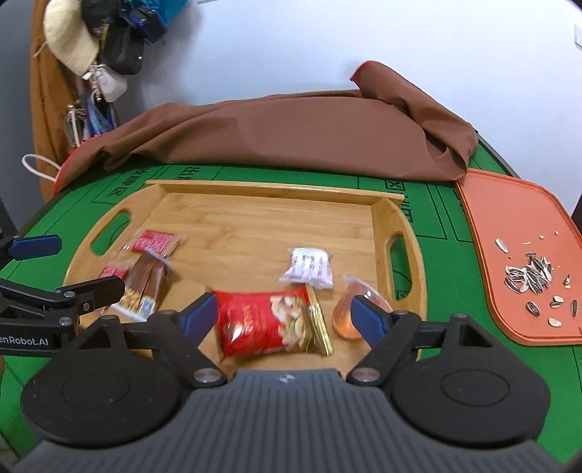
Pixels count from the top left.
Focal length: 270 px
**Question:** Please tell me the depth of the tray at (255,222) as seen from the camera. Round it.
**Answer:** approximately 32 cm

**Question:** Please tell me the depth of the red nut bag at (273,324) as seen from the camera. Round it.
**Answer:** approximately 17 cm

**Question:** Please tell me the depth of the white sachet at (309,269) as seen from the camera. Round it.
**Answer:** approximately 23 cm

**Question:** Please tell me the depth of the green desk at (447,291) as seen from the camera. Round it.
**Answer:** approximately 24 cm

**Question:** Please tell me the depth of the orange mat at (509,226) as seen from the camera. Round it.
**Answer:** approximately 30 cm

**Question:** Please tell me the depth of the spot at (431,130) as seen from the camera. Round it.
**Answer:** approximately 45 cm

